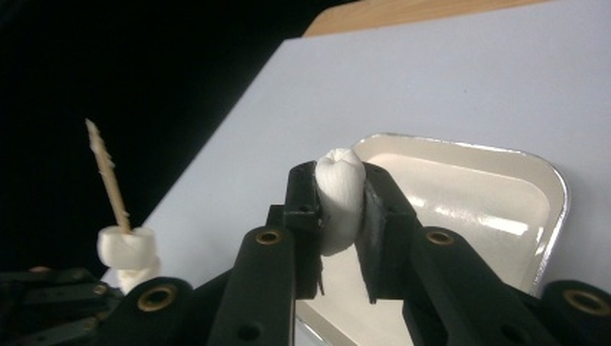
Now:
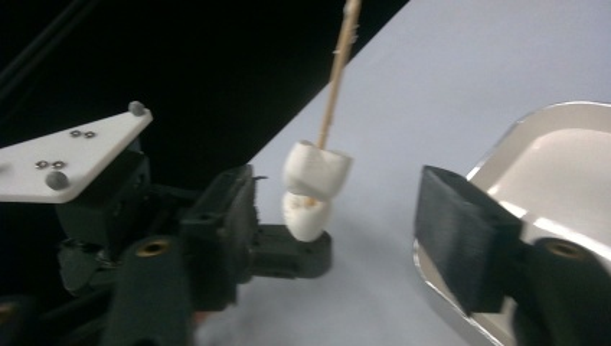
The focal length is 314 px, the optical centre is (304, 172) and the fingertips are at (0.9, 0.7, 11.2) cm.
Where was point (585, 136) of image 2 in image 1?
[393, 159]
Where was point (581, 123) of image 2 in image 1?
[389, 150]
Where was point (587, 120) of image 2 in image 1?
[391, 147]
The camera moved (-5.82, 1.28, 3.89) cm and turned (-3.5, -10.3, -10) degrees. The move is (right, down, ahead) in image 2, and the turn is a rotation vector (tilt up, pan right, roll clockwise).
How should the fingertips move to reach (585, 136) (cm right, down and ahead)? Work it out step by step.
Match in image 1: (393, 159)
Lens distortion: small
Corrected for the turn = (393, 159) rotated by (3.5, 10.3, 10) degrees = (461, 160)
Disparity in x = 461 - 585 = -124 px
Pixels from centre = 461 - 304 = 157 px
Depth = (focal length * move right - pixels from centre * move ahead) / disparity = (314 * (-5.82) - 157 * 3.89) / (-124) = (-1827.48 - 610.73) / (-124) = -2438.21 / (-124) = 19.7 cm
Right of the camera: about 17.8 cm
Down from the camera: about -2.3 cm
Offset = (right, down, depth) - fingertips = (17.8, -2.3, 19.7) - (0.9, 0.7, 11.2) = (16.9, -3.0, 8.5) cm
Between the fingers? no
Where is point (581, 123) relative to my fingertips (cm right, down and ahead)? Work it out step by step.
Match in image 1: (389, 150)
Lens distortion: small
Corrected for the turn = (389, 150) rotated by (3.5, 10.3, 10) degrees = (458, 150)
Disparity in x = 458 - 581 = -123 px
Pixels from centre = 458 - 304 = 154 px
Depth = (focal length * move right - pixels from centre * move ahead) / disparity = (314 * (-5.82) - 154 * 3.89) / (-123) = (-1827.48 - 599.06) / (-123) = -2426.54 / (-123) = 19.7 cm
Right of the camera = (x - centre x) * depth / focal length = (581 - 304) * 19.7 / 314 = 17.4 cm
Down from the camera = (y - centre y) * depth / focal length = (123 - 172) * 19.7 / 314 = -3.1 cm
Offset = (right, down, depth) - fingertips = (17.4, -3.1, 19.7) - (0.9, 0.7, 11.2) = (16.5, -3.8, 8.5) cm
Between the fingers? no
